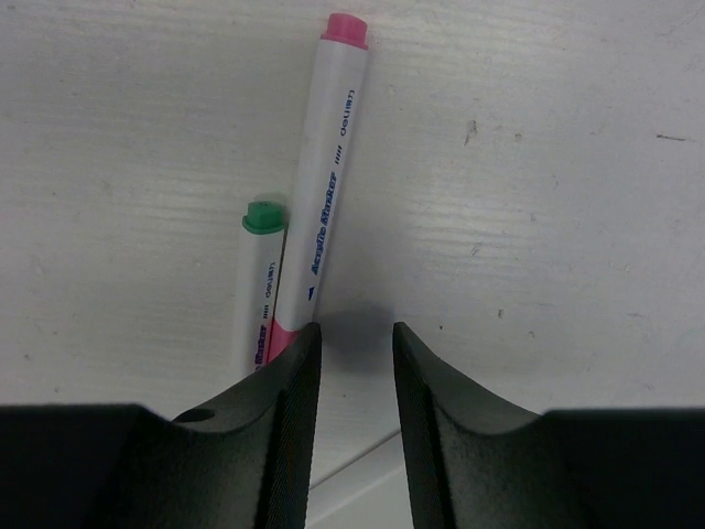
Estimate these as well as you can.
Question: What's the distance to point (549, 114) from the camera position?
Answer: Roughly 127 mm.

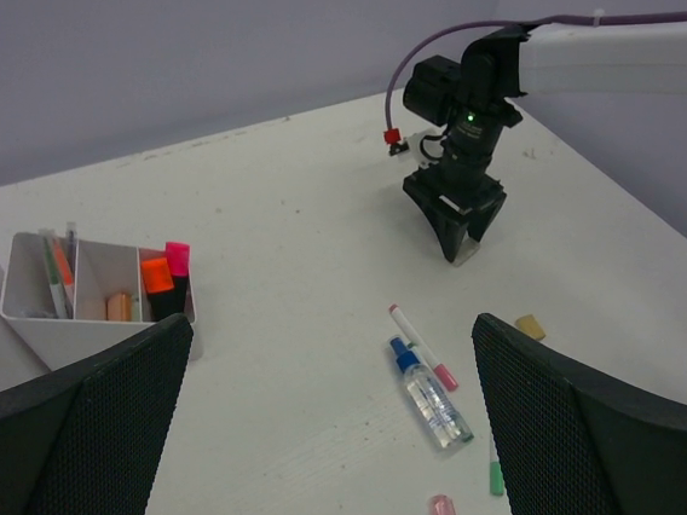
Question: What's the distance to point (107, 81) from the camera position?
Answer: Roughly 643 mm.

